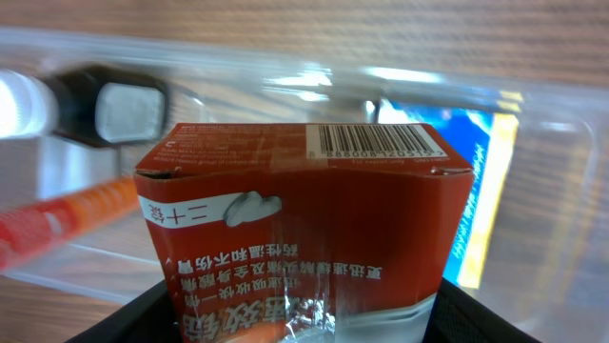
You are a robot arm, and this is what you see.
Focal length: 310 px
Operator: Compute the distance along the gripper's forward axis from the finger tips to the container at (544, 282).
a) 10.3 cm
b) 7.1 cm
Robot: a
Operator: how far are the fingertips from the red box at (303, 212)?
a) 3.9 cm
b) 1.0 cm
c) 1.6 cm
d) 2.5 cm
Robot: a
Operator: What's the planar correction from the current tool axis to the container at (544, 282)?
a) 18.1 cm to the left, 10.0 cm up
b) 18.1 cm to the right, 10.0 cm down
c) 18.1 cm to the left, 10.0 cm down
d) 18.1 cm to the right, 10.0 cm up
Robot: b
